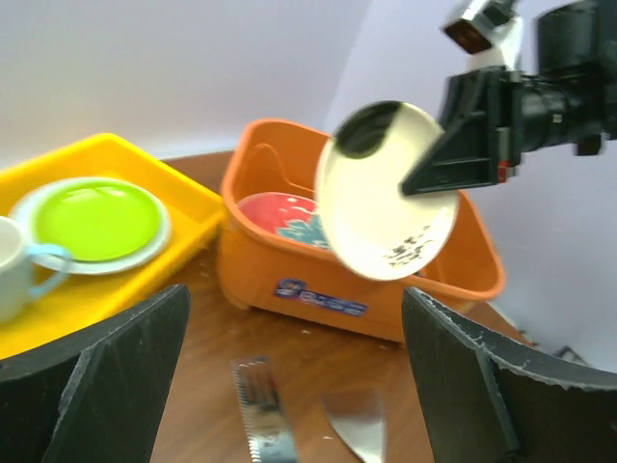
Would you say the lime green plate @ (103, 221) is left or right of the gripper? Tell me briefly.
Answer:
Relative to the end effector, the lime green plate @ (103, 221) falls on the left.
right of the claw: the yellow tray @ (87, 299)? Yes or no?
Answer:
No.
Is the pale-blue handle @ (35, 250) positioned less than 7 inches from the arm's fingertips? Yes or no?
Answer:
No.
Find the depth of the yellow tray @ (87, 299). Tell me briefly.
Answer:
The yellow tray @ (87, 299) sits 17.8 inches from the camera.
